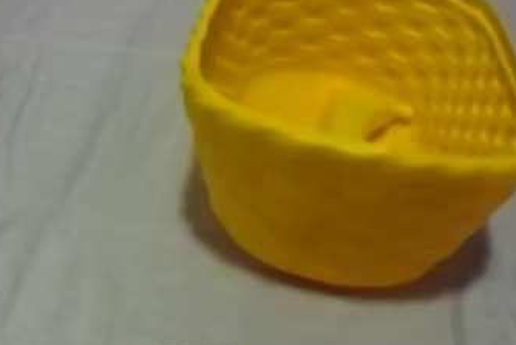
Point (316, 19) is 51 millimeters above the table.
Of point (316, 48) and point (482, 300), point (316, 48) is higher.
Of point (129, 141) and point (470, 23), point (129, 141) is lower.
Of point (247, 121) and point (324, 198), point (324, 198) is lower.
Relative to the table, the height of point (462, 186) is 97 millimeters.
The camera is 256 millimeters above the table.
